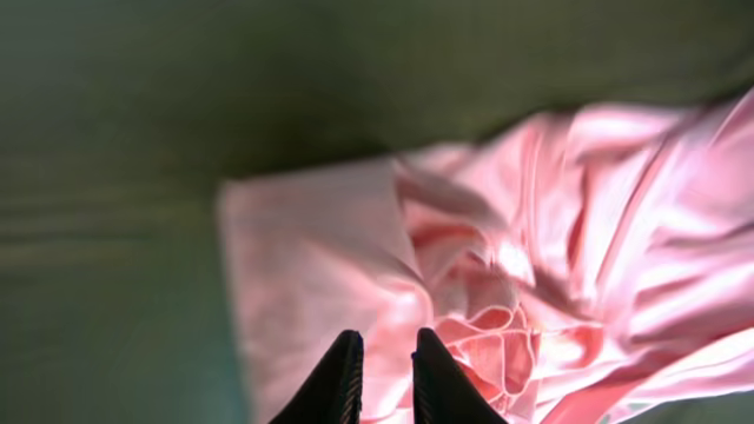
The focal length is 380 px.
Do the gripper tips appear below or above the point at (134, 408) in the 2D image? above
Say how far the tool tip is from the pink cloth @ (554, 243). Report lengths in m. 0.17 meters
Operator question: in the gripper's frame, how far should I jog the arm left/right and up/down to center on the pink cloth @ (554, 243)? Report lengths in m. 0.10 meters to the right, 0.04 meters down
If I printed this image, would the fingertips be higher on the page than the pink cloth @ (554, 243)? no
